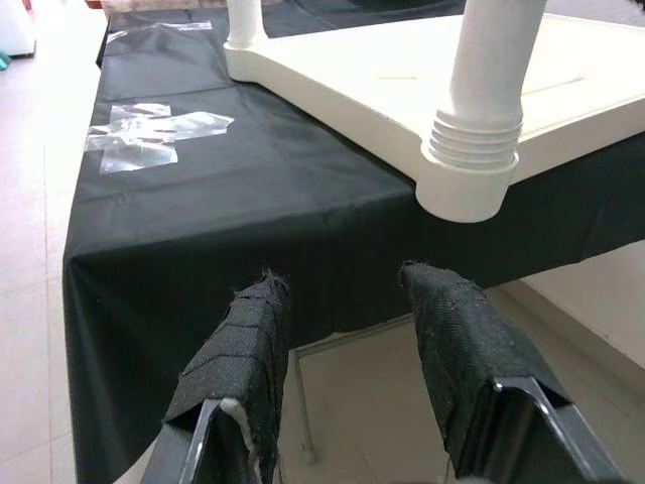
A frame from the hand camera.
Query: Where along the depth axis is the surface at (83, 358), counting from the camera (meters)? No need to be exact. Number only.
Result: 0.27
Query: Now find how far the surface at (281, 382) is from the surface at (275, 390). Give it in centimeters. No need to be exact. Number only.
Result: 1
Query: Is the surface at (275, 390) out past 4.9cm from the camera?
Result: Yep.
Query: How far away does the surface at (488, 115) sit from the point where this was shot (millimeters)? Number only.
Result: 251
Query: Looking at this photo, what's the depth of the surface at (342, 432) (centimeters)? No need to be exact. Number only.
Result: 81
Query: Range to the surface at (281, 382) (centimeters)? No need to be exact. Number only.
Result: 9
